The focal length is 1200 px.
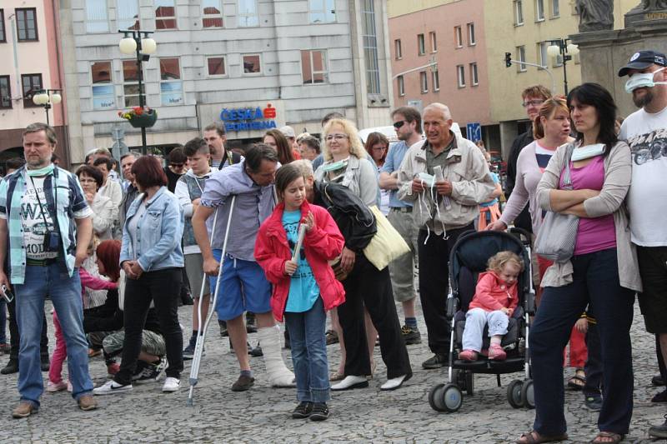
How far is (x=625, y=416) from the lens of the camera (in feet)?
21.8

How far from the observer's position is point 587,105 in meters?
6.69

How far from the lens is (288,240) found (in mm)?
8273

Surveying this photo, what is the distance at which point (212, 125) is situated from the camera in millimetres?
12250

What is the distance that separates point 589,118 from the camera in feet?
22.0

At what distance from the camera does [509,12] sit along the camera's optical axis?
71.1 metres

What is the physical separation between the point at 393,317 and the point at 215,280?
163cm

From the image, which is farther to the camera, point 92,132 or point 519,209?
point 92,132

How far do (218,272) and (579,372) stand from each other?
2837mm

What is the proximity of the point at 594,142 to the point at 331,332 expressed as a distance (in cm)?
554

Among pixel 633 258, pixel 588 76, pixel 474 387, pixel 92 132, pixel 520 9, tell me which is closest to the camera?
pixel 633 258

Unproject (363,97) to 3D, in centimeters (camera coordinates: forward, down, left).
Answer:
(5384, -559, -136)

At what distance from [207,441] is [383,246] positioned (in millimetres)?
2170

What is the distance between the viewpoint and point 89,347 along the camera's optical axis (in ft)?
39.1

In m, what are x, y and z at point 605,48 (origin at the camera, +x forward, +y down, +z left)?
(23.09, -3.33, -5.22)

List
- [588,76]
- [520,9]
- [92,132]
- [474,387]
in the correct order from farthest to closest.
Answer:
[520,9], [92,132], [588,76], [474,387]

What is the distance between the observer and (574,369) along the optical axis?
922cm

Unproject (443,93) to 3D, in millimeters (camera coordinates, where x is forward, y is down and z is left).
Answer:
(78625, -8382, -7212)

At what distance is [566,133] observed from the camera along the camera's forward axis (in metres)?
8.79

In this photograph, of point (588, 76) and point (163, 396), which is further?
point (588, 76)

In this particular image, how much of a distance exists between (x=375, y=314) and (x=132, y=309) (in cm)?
203

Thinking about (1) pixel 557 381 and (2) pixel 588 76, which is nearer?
(1) pixel 557 381

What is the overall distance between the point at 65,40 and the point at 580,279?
47.0 metres
